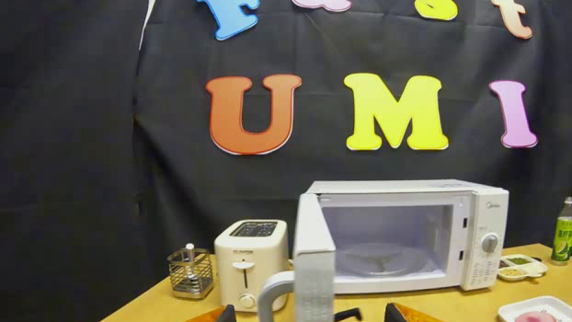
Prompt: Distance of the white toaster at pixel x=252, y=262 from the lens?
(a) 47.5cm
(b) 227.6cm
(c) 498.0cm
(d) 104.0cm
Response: a

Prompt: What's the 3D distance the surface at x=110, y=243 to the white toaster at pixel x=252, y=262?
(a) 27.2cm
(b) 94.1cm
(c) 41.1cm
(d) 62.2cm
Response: d

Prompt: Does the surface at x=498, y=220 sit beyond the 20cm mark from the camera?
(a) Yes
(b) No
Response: a

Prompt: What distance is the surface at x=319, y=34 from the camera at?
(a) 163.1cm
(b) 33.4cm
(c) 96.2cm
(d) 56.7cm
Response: c

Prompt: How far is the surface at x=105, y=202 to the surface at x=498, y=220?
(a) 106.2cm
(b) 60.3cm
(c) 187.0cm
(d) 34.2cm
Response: a

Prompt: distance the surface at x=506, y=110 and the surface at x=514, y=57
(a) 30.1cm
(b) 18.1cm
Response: a

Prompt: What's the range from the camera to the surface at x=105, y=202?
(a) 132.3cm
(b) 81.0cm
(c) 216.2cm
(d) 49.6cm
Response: b

